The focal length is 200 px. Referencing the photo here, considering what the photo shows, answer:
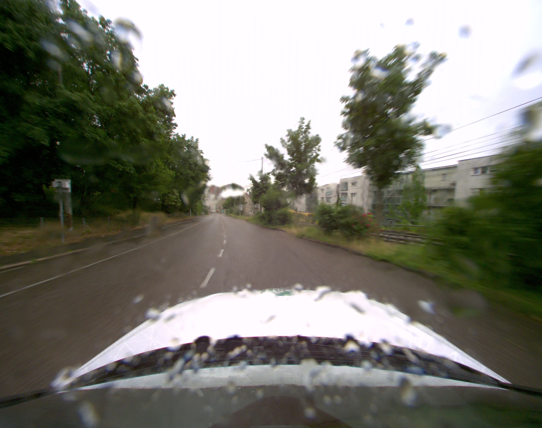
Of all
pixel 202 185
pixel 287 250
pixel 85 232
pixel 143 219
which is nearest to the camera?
pixel 287 250

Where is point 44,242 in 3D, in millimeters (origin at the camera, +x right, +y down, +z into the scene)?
(-10596, 1345, 9323)

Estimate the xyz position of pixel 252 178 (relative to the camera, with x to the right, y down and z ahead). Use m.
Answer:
(-2.86, -4.23, 25.48)

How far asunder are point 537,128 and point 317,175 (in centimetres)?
1132

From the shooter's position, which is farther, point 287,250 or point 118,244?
point 118,244

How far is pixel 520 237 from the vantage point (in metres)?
3.05

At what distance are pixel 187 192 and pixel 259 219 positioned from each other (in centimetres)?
1495

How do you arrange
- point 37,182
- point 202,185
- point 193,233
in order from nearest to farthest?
point 37,182, point 193,233, point 202,185

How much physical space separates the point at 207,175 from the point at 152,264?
115ft

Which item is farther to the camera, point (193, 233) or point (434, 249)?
point (193, 233)

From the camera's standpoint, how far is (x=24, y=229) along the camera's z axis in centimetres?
1060

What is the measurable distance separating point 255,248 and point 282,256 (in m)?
2.21

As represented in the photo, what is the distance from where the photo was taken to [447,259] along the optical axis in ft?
16.0

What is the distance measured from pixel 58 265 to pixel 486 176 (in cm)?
1127

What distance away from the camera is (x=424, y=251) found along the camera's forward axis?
557 cm

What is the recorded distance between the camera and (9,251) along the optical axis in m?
7.77

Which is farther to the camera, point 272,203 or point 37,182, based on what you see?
point 272,203

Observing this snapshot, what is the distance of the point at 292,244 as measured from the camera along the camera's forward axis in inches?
384

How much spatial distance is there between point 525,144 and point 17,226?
19804 millimetres

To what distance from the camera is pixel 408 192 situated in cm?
3891

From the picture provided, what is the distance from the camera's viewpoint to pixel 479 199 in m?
4.32

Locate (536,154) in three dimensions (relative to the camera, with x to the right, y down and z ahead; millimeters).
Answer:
(3373, -745, 2610)

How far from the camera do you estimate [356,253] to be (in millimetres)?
7167
